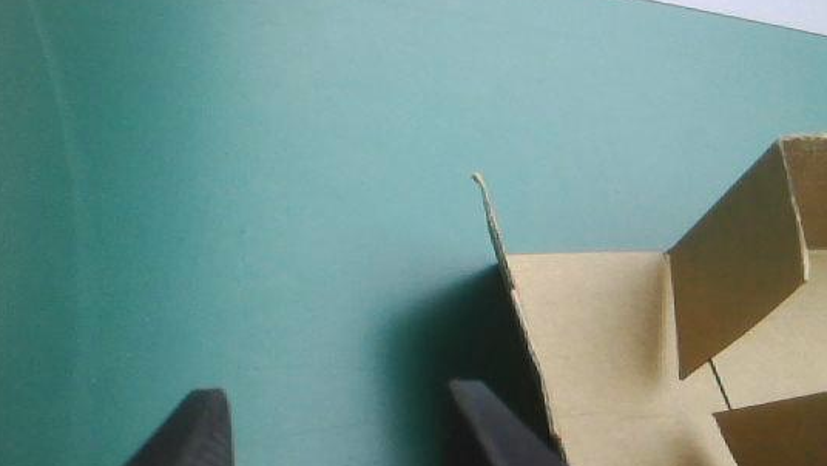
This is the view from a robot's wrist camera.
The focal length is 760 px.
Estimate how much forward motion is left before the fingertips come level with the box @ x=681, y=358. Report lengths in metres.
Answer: Approximately 0.219 m.
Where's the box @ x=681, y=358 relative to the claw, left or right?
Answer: Right.
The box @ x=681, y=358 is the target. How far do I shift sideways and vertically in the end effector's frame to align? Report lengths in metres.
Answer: Right: 0.167 m / down: 0.110 m.
